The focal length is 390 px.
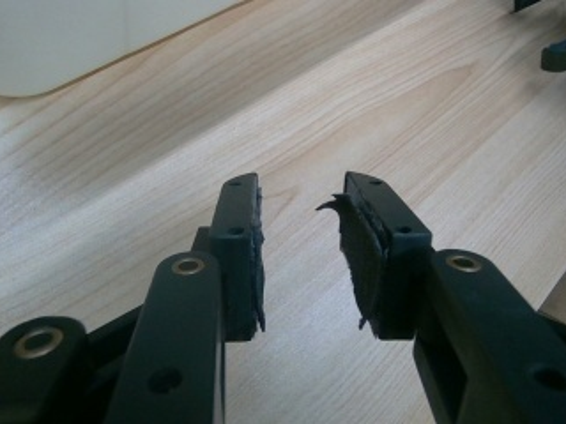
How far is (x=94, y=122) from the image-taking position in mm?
150

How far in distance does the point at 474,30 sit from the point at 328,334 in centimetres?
20.8

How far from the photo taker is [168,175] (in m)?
0.154

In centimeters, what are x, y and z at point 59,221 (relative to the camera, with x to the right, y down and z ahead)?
(-8.1, 0.4, 13.7)

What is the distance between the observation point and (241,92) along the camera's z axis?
0.175m

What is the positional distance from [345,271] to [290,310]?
3.1 centimetres

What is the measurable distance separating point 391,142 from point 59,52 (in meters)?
0.149

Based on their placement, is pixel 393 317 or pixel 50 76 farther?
pixel 50 76

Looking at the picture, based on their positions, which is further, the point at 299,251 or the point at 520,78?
the point at 520,78

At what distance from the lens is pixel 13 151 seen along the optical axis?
138mm

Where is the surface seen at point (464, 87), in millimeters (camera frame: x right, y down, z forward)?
(105, -72, 223)

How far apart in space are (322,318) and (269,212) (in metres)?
0.050

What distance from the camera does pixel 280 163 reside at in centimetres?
17.2

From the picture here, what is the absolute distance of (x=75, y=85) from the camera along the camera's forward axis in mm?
151

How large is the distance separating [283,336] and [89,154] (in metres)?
0.105

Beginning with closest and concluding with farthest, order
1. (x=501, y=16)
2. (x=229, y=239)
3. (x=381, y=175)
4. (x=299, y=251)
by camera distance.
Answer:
(x=229, y=239) → (x=299, y=251) → (x=381, y=175) → (x=501, y=16)

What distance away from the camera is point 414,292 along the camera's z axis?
0.261ft

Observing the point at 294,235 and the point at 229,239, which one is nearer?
the point at 229,239

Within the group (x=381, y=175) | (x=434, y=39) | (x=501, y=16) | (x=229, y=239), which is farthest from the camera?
(x=501, y=16)

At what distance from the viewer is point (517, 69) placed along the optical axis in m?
0.244

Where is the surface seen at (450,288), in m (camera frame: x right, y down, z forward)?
(0.028, 0.013, 0.065)

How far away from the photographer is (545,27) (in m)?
0.265

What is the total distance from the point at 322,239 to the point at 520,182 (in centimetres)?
13.1
